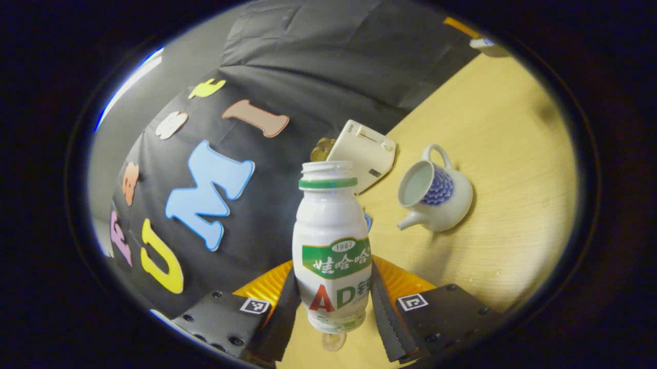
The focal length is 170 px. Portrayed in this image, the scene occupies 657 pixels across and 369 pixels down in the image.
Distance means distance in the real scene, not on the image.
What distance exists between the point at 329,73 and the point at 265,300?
80.1 centimetres

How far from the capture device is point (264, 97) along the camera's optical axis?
638 millimetres

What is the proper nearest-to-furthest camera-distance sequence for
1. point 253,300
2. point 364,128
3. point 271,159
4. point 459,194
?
point 253,300 < point 459,194 < point 364,128 < point 271,159

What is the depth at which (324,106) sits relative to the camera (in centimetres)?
65.3

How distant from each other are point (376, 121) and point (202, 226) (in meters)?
0.845

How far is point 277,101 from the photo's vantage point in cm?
64.4

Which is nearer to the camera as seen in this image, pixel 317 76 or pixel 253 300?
pixel 253 300

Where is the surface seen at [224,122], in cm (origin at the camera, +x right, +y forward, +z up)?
(-46.6, 54.8, 31.8)

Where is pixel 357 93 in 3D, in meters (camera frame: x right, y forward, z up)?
(0.115, 0.604, 0.463)

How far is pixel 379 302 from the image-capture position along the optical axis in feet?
0.231

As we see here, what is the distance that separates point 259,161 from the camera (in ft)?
1.761

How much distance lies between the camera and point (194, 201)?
0.439 m

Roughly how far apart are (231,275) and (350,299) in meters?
0.531

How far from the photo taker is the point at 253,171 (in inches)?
20.37

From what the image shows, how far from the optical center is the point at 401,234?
24.5 centimetres

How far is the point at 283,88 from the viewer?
25.08 inches

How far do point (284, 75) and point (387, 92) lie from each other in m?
0.512

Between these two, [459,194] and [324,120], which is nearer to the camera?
[459,194]

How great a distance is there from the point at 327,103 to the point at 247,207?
590 mm

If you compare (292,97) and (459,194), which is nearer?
(459,194)

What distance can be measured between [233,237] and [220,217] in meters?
0.088

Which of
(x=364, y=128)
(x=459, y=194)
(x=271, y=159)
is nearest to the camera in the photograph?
(x=459, y=194)

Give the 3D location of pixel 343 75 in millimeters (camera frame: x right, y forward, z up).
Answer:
(49, 537, 529)
